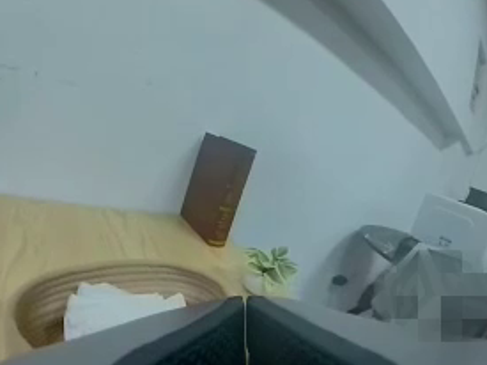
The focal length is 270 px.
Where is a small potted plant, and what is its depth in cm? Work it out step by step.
Location: (271, 268)
Edges: (248, 272), (296, 269)
Size in the image = sqrt((296 - 248)^2 + (272 - 269)^2) = 48 px
Physical size: about 8.0 cm
Distance = focal length * physical size / size in the image = 270 * 8.0 / 48 = 45.0 cm
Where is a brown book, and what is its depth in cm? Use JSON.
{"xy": [224, 162], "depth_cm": 56.8}
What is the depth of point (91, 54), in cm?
45.4
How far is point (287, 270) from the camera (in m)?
0.424
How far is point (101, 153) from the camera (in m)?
0.524
